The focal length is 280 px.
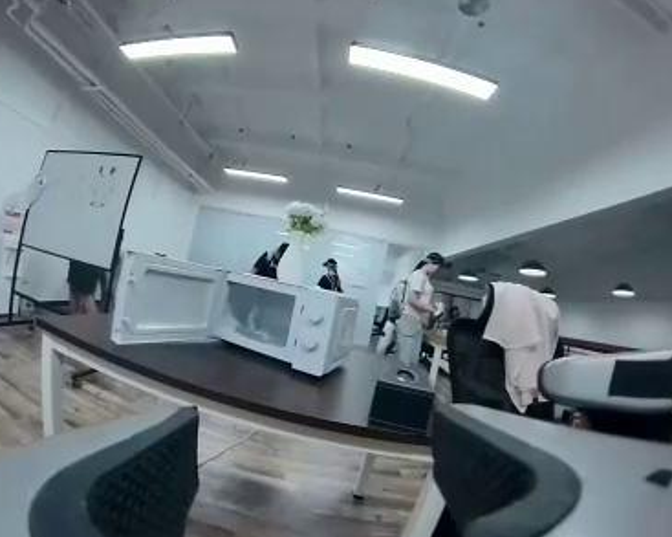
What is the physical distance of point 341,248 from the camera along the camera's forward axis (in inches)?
234.61

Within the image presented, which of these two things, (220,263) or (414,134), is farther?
(220,263)

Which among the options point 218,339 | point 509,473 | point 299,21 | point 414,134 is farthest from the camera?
point 414,134

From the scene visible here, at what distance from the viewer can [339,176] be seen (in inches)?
233.85

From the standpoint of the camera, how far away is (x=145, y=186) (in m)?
4.23

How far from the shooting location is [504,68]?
8.125ft

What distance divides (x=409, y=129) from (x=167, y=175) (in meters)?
4.59

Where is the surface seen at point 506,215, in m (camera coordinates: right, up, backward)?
(2.465, 0.771, -3.646)

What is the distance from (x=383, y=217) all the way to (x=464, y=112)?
112.31 inches

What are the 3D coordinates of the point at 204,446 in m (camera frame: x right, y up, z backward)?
(-0.758, -1.038, -1.340)

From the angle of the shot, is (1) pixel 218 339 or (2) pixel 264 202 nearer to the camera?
(1) pixel 218 339

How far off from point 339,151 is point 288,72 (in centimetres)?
215.9

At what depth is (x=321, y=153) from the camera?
5405 mm

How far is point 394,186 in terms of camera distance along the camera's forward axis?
19.606 feet

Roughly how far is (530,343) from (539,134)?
3443mm

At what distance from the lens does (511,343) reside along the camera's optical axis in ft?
2.78

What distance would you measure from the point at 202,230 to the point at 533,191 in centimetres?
617.1

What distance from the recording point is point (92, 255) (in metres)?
1.69

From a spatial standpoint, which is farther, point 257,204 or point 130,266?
point 257,204

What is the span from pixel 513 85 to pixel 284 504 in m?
4.36

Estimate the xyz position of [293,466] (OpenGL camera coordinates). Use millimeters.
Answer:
(-233, -1144, -1379)

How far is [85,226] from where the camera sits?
1700mm

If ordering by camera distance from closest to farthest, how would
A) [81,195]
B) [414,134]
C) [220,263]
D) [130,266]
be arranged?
[130,266]
[81,195]
[414,134]
[220,263]
